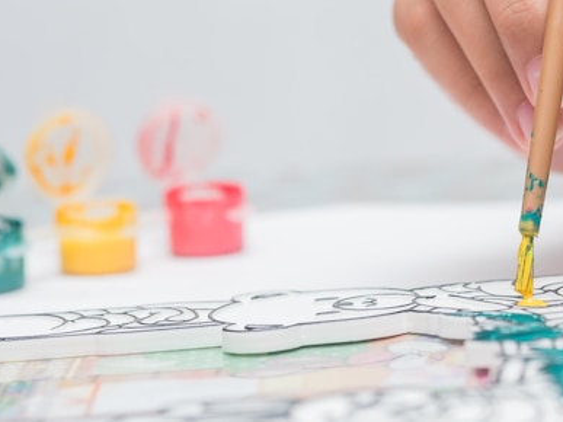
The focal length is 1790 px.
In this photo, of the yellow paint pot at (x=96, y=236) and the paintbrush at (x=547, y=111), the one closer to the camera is the paintbrush.
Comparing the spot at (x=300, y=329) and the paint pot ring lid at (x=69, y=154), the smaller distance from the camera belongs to the spot at (x=300, y=329).
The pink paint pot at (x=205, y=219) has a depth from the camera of 0.533 metres.
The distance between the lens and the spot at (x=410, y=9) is 0.502 metres.
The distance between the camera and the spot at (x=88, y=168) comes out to 0.570 metres.
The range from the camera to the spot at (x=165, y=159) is 0.582 metres.
